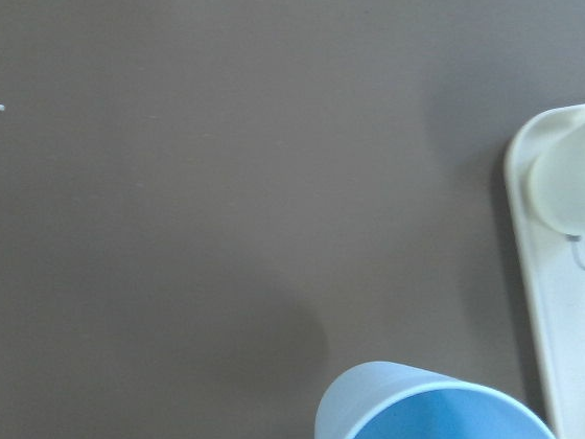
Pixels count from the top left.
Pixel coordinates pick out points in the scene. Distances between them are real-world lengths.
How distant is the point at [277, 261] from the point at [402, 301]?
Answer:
76mm.
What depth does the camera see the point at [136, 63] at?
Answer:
277mm.
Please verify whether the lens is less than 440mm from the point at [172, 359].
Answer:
Yes.
